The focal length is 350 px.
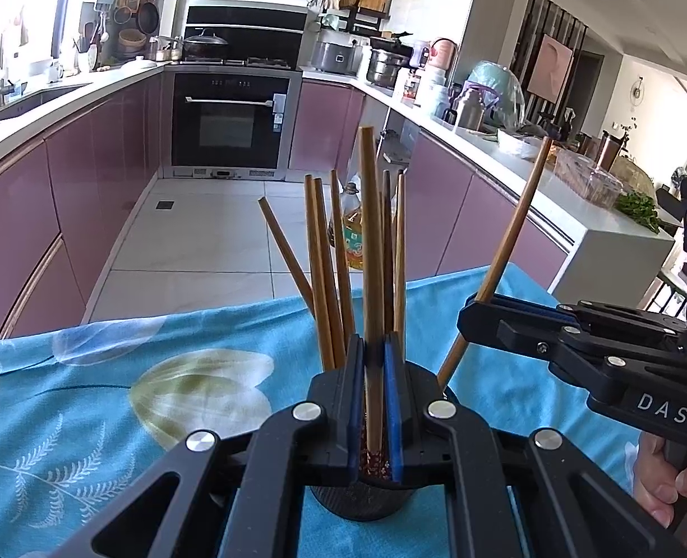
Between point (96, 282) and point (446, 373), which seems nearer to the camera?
point (446, 373)

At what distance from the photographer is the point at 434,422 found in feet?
0.249

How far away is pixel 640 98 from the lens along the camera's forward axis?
264.8 cm

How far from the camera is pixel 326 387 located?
98 millimetres

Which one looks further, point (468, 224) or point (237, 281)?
point (237, 281)

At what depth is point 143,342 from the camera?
0.907 feet

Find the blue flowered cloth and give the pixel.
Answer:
(86, 399)

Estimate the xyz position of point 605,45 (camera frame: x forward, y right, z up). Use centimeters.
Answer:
(250.3, 312.8, 278.9)

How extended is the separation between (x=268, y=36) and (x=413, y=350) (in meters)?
2.442

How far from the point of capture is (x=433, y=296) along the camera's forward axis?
1.396 feet

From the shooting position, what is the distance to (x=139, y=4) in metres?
1.508

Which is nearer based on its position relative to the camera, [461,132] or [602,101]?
[461,132]

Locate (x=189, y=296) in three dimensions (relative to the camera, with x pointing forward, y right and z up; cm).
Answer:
(133.7, -64.0, -8.2)

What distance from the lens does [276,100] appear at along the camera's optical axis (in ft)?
6.305

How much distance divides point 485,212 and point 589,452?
71.6 cm

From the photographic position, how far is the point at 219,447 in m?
0.070

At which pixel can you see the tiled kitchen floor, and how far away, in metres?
(210,241), 1.644 metres

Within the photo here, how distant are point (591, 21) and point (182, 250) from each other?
14.243 feet

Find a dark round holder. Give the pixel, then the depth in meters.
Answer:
[361, 497], 0.176 meters

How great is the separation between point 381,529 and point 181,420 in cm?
17.2
